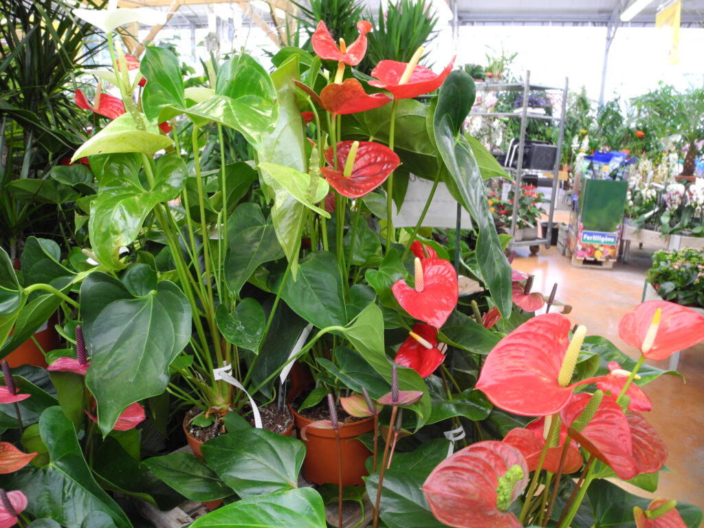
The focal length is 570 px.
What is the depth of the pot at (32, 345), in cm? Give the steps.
Edge pixels: (5, 360), (54, 318)
Actual size ≈ 14.5 cm
Size in the image = √((54 − 5)² + (360 − 318)²) = 65 px
Distance = focal length × actual size / size in the image = 570 × 14.5 / 65 = 127.2 cm
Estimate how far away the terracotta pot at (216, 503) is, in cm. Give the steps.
Edge pixels: (182, 428), (293, 428)
Actual size ≈ 18.3 cm
Size in the image = 293 − 182 = 111 px
Distance = focal length × actual size / size in the image = 570 × 18.3 / 111 = 94.0 cm
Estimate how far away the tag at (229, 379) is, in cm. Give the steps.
Edge pixels: (219, 367), (260, 428)
Actual size ≈ 11.9 cm
Size in the image = √((260 − 219)² + (428 − 367)²) = 73 px
Distance = focal length × actual size / size in the image = 570 × 11.9 / 73 = 92.9 cm
